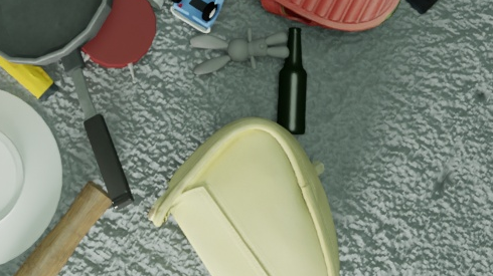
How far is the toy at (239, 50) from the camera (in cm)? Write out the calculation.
Opposite edges: (191, 47), (286, 32)
Actual span ≈ 11.1 cm
Apparent span = √((286 - 191)² + (47 - 32)²) = 96 px
Focal length ≈ 920 px
Distance from the camera = focal length × actual span / apparent span = 920 × 11.1 / 96 = 106.4 cm
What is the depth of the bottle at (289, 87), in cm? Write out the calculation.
Opposite edges: (294, 26), (290, 133)
Actual span ≈ 12.3 cm
Apparent span = √((294 - 290)² + (133 - 26)²) = 107 px
Distance from the camera = focal length × actual span / apparent span = 920 × 12.3 / 107 = 105.8 cm
